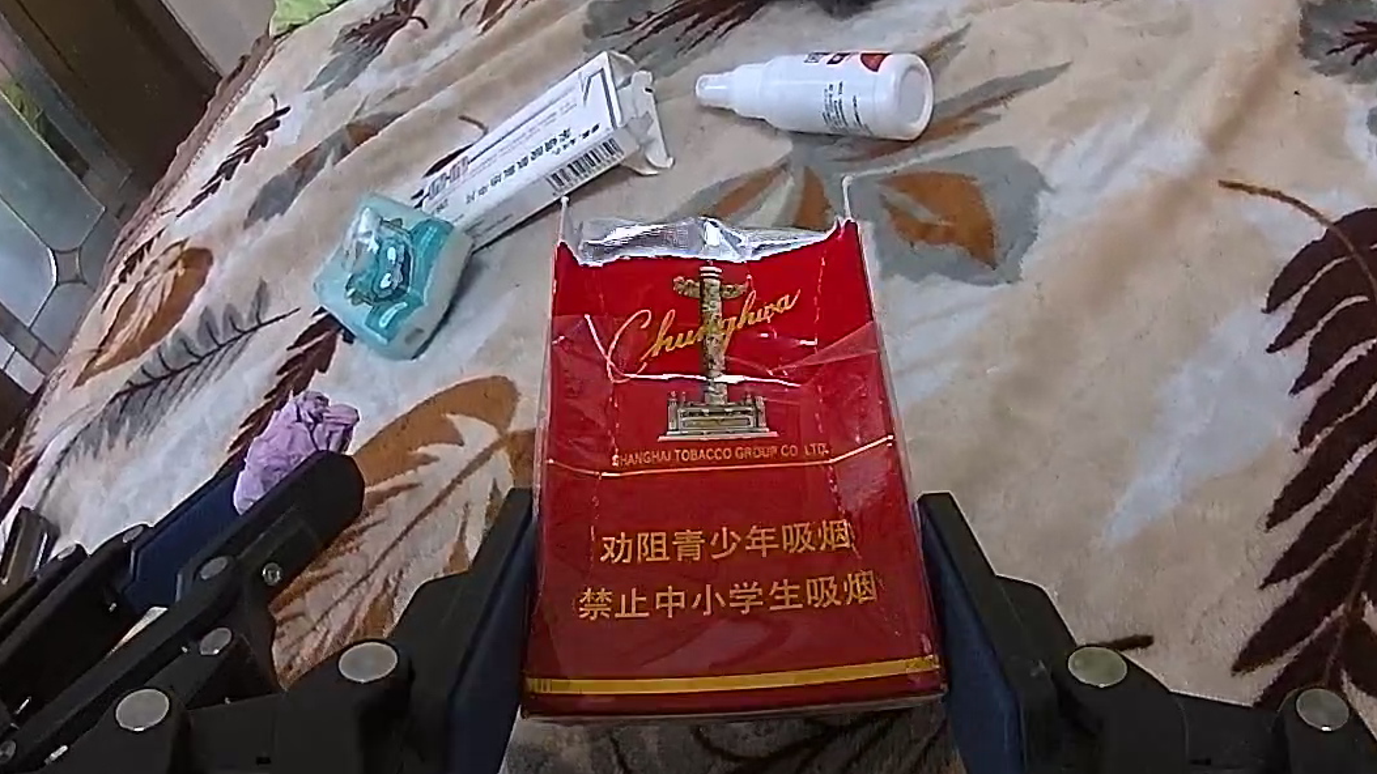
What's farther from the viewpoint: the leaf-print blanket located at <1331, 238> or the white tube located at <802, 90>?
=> The white tube
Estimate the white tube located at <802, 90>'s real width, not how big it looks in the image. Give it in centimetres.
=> 2.8 centimetres
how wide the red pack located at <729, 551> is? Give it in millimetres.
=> 50 millimetres
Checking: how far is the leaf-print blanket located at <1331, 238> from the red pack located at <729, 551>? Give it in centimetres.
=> 18.8 centimetres
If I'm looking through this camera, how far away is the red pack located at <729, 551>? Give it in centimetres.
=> 9.9 centimetres
